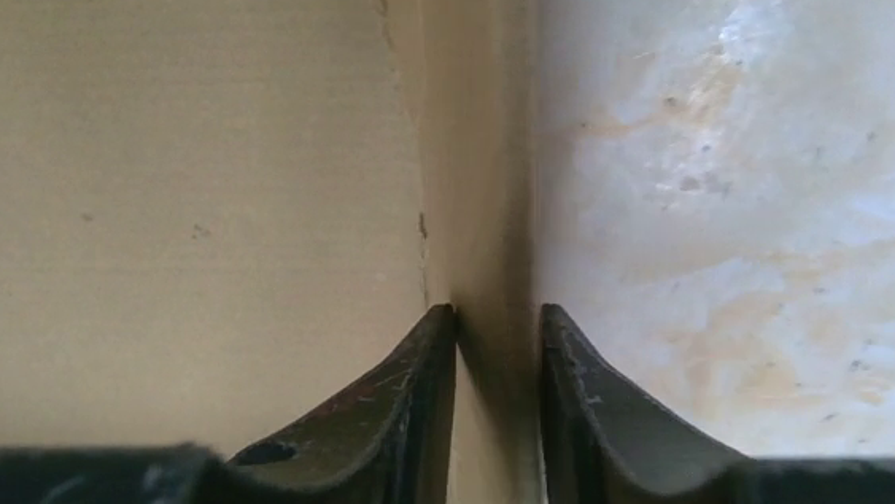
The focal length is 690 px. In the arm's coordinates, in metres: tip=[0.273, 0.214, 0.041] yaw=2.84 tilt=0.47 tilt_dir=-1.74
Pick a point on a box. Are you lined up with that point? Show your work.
Box: at (185, 99)
Going straight down, the gripper lands at: (497, 317)
Offset right in the image: about -0.074 m
Offset up in the image: about 0.041 m
Image right, in the arm's axes = (cos(yaw), sin(yaw)) = (cos(2.84), sin(2.84)) = (-0.955, 0.297)
Image up, in the arm's axes = (-sin(yaw), cos(yaw)) = (-0.297, -0.955)
Move = offset right * image right + offset up * image up = -0.074 * (-0.955, 0.297) + 0.041 * (-0.297, -0.955) = (0.058, -0.061) m
New position = tip + move = (0.273, 0.214) + (0.058, -0.061) = (0.331, 0.153) m
Distance to move = sqrt(0.058^2 + (-0.061)^2) = 0.084 m
Lined up (within 0.02 m)? 0.084 >= 0.02, so no
